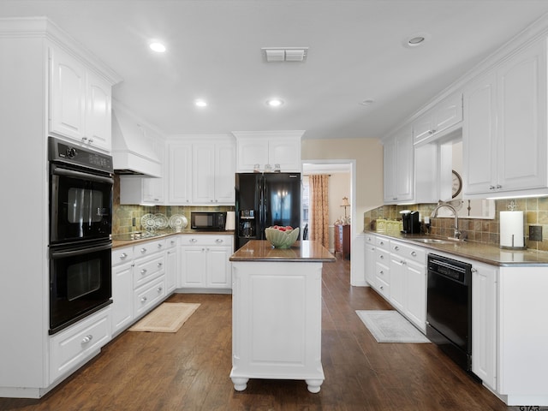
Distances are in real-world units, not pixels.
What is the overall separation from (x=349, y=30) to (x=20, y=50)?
219 cm

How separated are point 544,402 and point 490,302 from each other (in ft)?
2.19

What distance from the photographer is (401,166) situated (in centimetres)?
413

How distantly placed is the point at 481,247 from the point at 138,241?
337cm

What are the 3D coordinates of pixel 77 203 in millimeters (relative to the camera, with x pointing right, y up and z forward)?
(-1449, 16, 2109)

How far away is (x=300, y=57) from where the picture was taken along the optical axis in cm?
222

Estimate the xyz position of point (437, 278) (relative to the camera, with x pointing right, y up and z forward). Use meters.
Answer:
(1.45, -0.65, 2.53)

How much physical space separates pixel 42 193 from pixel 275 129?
3068mm

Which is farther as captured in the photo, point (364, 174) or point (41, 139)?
point (364, 174)

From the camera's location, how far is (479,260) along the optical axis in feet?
6.57

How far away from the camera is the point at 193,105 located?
3.31 meters

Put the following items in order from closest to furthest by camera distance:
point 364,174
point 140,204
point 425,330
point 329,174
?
point 425,330
point 140,204
point 364,174
point 329,174

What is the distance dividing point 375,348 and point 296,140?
9.80 feet

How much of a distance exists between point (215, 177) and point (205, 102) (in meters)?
1.60

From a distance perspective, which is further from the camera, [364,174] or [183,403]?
[364,174]

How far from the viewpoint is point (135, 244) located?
3.09 metres

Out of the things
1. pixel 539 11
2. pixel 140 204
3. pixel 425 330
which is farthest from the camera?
pixel 140 204

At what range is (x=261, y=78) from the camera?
8.57ft

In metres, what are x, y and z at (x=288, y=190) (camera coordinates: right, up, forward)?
(0.22, 0.22, 4.22)

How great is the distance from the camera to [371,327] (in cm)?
308

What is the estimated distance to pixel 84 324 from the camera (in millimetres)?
2197

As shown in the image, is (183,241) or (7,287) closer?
(7,287)

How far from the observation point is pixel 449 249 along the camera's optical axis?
2412 mm
